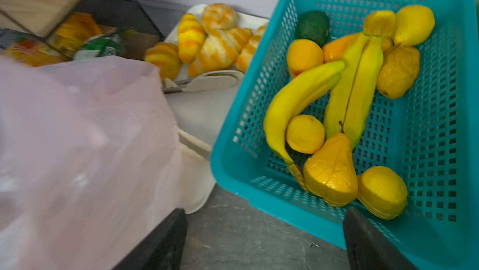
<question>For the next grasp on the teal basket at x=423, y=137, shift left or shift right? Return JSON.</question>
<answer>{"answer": "right"}</answer>
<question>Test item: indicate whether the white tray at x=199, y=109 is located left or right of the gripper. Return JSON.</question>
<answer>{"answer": "left"}</answer>
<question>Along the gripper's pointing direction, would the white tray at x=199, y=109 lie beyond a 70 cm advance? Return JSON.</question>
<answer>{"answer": false}</answer>
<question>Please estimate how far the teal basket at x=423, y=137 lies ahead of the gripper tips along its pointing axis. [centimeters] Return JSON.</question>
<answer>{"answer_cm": 14.7}</answer>
